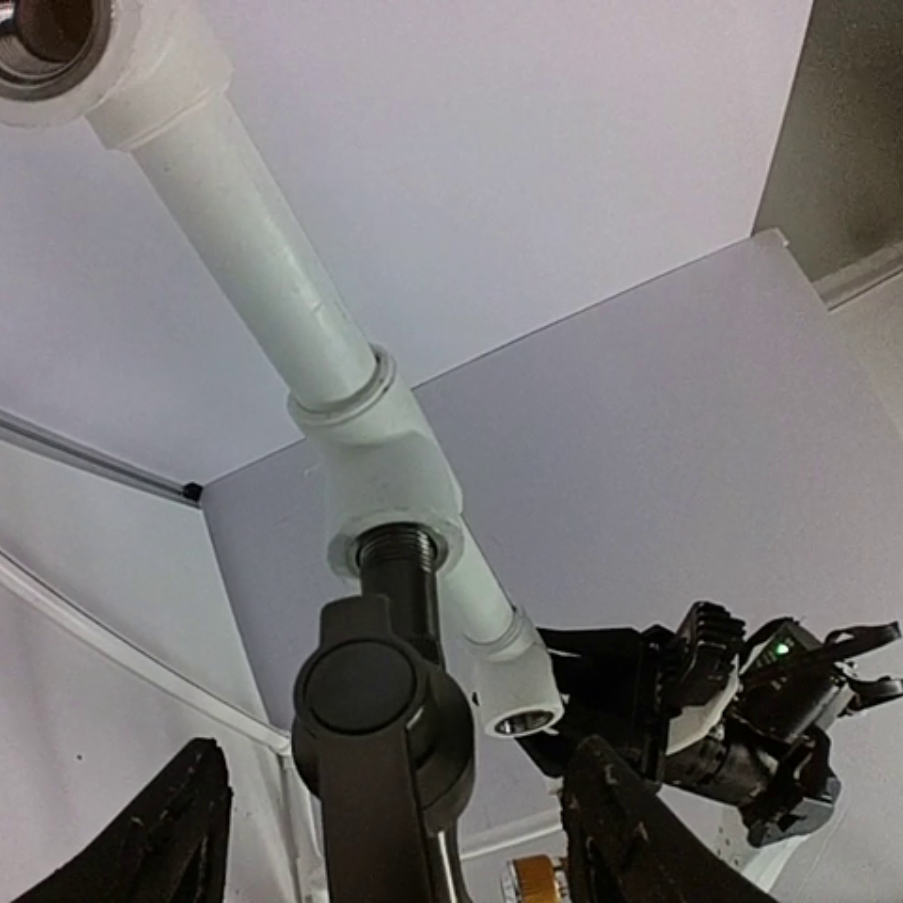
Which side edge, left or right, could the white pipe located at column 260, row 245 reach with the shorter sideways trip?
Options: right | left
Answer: left
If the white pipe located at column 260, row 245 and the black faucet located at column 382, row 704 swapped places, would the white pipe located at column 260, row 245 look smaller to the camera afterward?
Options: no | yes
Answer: no
